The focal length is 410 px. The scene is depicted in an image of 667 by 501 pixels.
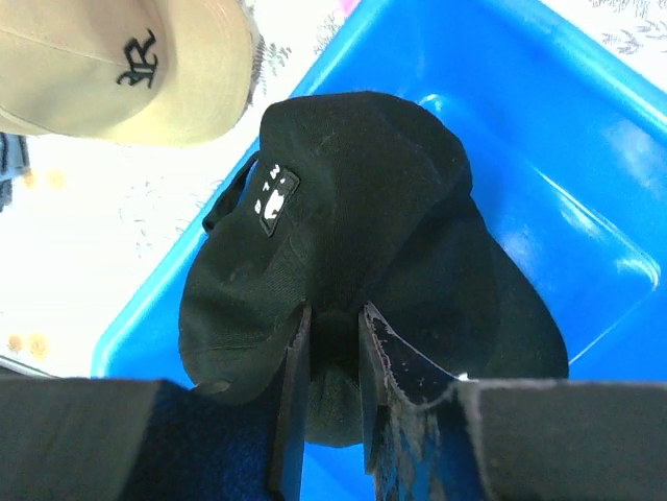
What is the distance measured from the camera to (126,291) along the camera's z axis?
1.494ft

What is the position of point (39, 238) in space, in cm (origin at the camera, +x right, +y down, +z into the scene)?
(-36.2, -2.0, 48.9)

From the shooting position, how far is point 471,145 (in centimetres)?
34.1

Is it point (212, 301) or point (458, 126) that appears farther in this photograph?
point (458, 126)

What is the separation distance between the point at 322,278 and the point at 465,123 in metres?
0.258

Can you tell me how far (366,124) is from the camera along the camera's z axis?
172 mm

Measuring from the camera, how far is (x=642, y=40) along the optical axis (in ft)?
1.013

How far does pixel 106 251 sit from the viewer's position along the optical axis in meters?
0.461

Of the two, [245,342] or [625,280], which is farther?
[625,280]

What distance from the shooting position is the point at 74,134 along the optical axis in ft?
1.104

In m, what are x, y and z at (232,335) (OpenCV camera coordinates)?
(-0.047, 0.036, 0.185)

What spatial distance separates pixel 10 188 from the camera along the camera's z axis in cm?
49.7

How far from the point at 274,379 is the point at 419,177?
10.7 centimetres

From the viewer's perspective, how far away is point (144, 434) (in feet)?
0.102

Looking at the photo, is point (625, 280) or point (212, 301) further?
point (625, 280)

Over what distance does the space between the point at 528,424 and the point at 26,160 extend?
24.10 inches

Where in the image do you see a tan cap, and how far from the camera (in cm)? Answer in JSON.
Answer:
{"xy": [134, 62], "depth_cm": 29.6}

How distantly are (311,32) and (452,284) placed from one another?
12.53 inches
